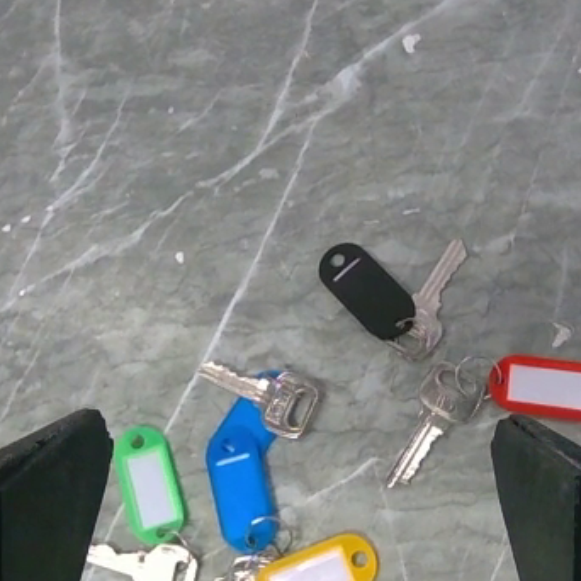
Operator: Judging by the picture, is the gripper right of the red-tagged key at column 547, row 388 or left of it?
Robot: left
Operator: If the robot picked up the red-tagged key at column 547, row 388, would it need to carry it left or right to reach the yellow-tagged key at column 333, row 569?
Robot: left
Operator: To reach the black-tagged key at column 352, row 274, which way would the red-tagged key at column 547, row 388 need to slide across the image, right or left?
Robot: left
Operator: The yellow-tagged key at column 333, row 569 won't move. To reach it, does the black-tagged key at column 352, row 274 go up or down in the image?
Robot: down
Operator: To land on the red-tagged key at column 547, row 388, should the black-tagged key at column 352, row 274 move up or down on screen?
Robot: down
